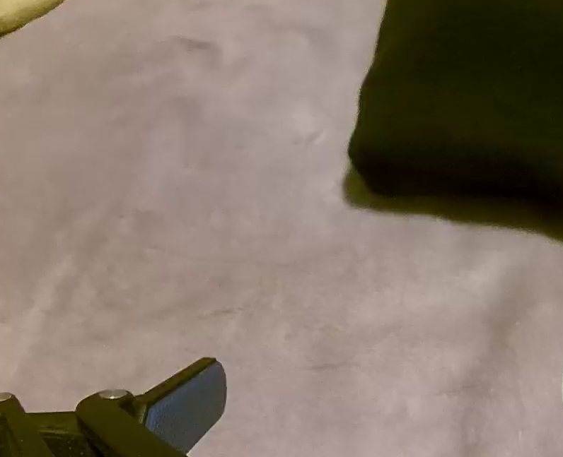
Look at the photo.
I want to know how far pixel x=491, y=244 is from pixel x=526, y=57. [inches] Answer: approximately 4.2 in
How far is pixel x=32, y=153 from pixel x=500, y=45, in inches? Answer: approximately 13.4 in
What's the camera's distance to pixel x=32, y=153, in inches? Answer: approximately 15.0 in
distance pixel x=68, y=286 and pixel x=506, y=409
[inches] Answer: approximately 9.8 in
Checking: how far is pixel x=68, y=286 from my camera right now, in inches? Answer: approximately 11.8 in
Find the distance between pixel x=506, y=409 and the camera. [inches] Answer: approximately 8.4 in
which of pixel x=312, y=172 and pixel x=491, y=244 does the camera see from farther away Answer: pixel x=312, y=172
